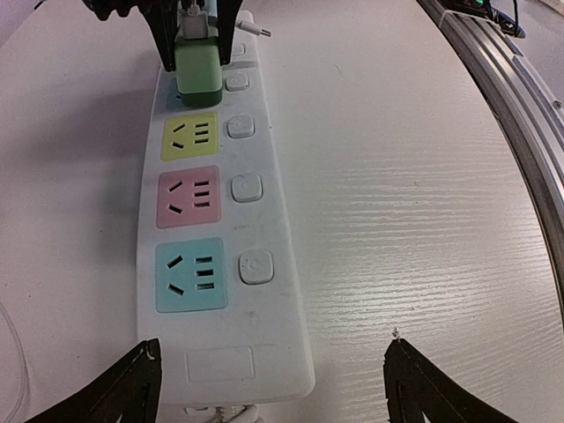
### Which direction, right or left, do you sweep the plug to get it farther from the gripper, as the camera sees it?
Left

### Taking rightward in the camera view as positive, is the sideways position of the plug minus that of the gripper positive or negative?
Negative

